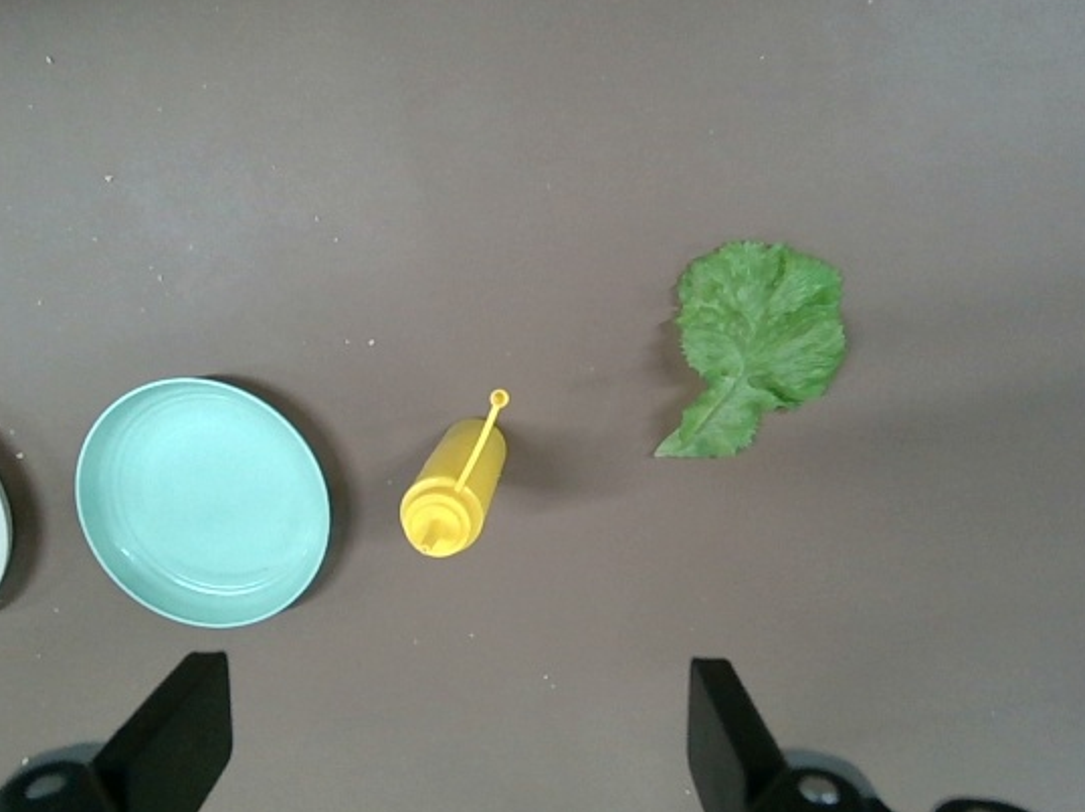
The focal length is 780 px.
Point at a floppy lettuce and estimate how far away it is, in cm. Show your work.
Position in the image: (762, 336)
Edges: (745, 448), (771, 245)
Apparent span = √((771 - 745)² + (448 - 245)²) = 205 px
True span ≈ 14.1 cm
Distance = focal length × true span / apparent span = 780 × 14.1 / 205 = 53.6 cm
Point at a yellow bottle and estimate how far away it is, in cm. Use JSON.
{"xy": [447, 499], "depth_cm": 43.2}
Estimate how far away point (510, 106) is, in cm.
52.6
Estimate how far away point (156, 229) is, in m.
0.567
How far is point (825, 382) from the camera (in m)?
0.537
